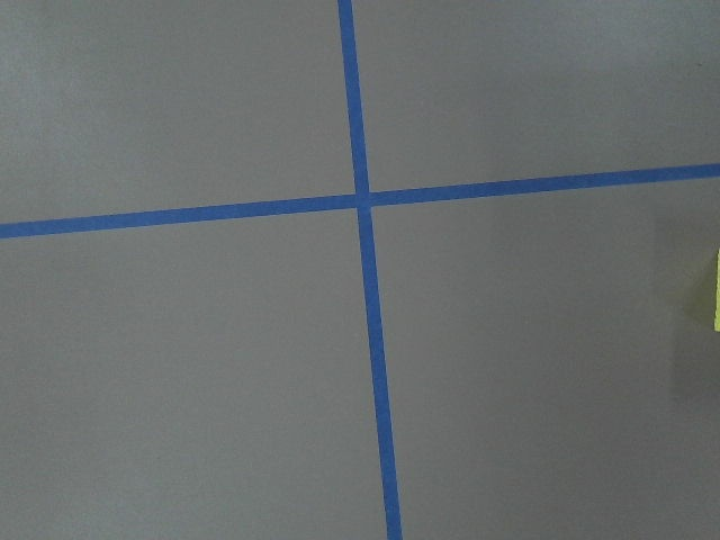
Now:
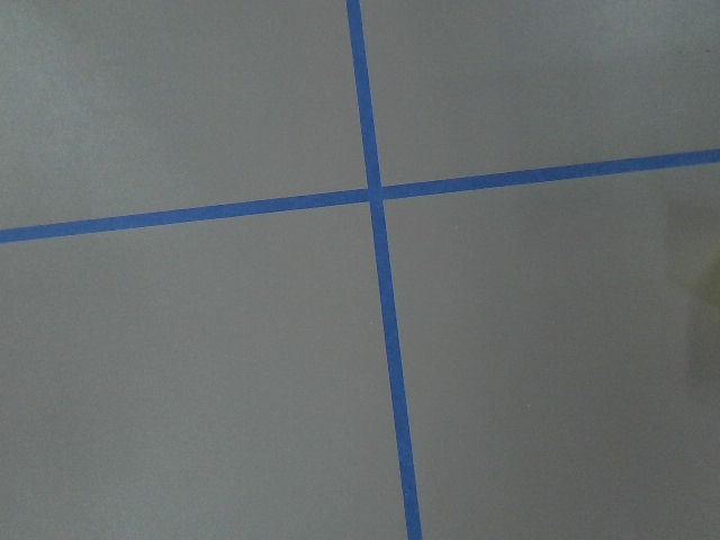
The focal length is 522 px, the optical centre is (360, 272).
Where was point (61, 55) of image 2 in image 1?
[29, 41]
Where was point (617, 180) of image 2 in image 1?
[606, 193]
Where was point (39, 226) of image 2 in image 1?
[5, 225]
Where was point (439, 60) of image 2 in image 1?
[431, 63]
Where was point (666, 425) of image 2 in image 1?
[647, 439]
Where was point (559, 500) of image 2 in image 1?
[541, 513]
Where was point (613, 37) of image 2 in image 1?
[607, 47]
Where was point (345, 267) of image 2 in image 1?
[331, 275]
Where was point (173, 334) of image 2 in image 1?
[149, 342]
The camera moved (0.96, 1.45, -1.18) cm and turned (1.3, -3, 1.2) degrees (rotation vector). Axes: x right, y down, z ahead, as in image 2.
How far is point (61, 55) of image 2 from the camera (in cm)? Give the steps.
Match in image 1: (29, 41)
Lens distortion: small
With the camera's turn undone = (29, 41) rotated by (-1.3, 3, -1.2) degrees = (65, 68)
Parallax in y = 68 - 55 = 13 px
Pixels from centre = 68 - 272 = -204 px
Depth = (focal length · move down - pixels from centre · move ahead) / parallax = (522 · 1.45 - (-204) · (-1.18)) / 13 = (756.9 - 240.72) / 13 = 516.18 / 13 = 39.7 cm
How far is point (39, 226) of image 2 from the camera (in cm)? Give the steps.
Match in image 1: (5, 225)
Lens distortion: small
With the camera's turn undone = (5, 225) rotated by (-1.3, 3, -1.2) degrees = (43, 245)
Parallax in y = 245 - 226 = 19 px
Pixels from centre = 245 - 272 = -27 px
Depth = (focal length · move down - pixels from centre · move ahead) / parallax = (522 · 1.45 - (-27) · (-1.18)) / 19 = (756.9 - 31.86) / 19 = 725.04 / 19 = 38.2 cm
